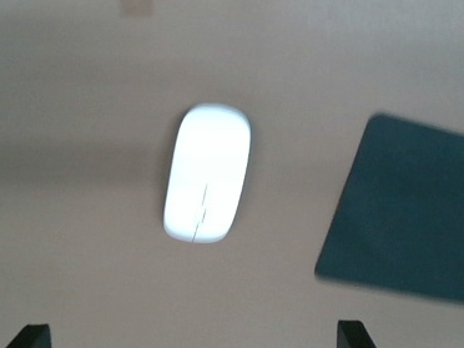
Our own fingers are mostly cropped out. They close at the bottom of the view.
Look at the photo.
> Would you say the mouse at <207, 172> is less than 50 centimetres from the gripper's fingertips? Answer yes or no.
Yes.
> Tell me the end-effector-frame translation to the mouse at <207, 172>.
Left by 0.6 centimetres / up by 2.4 centimetres / forward by 22.5 centimetres.
